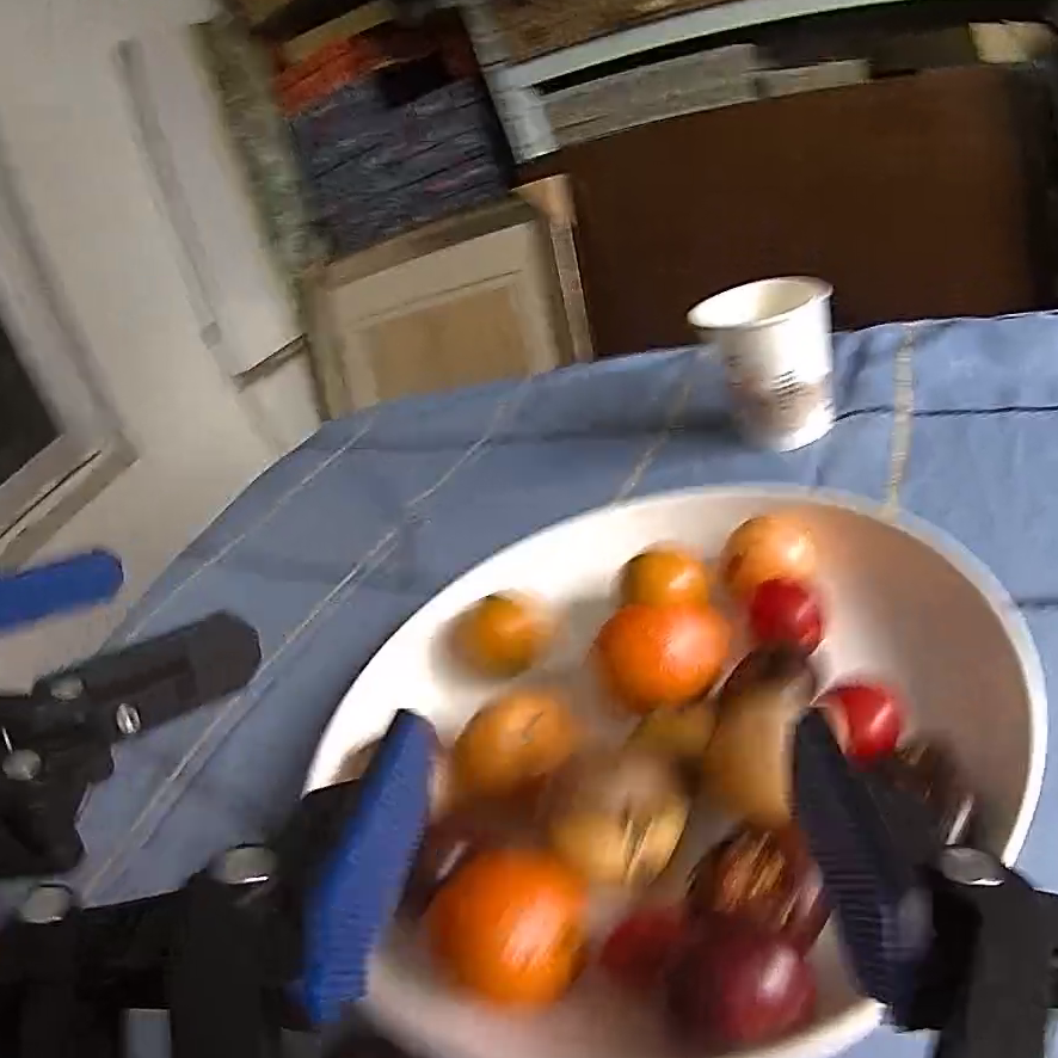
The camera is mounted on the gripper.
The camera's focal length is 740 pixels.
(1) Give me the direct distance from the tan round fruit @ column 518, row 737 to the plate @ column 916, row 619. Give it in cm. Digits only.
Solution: 14.6
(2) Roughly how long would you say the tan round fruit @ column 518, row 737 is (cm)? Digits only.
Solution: 4.4
